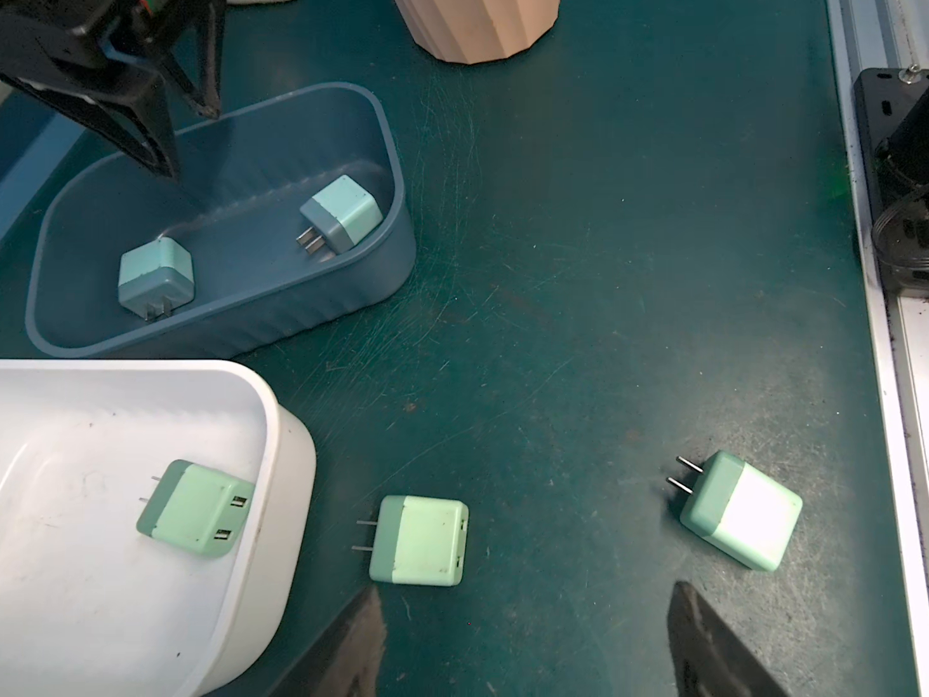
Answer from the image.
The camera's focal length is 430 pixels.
Input: the move, not forward, that aims the claw at the white storage box at (x=64, y=605)?
Output: Move the gripper 26.8 cm left and 15.0 cm down.
Input: My hand camera: how far up or down to the blue storage box at (x=259, y=158) from my aim?
Output: Should be 5.7 cm up.
Input: How far in the gripper's pointing direction does the blue storage box at (x=259, y=158) lie beyond the fingertips?
Output: Something like 30.0 cm.
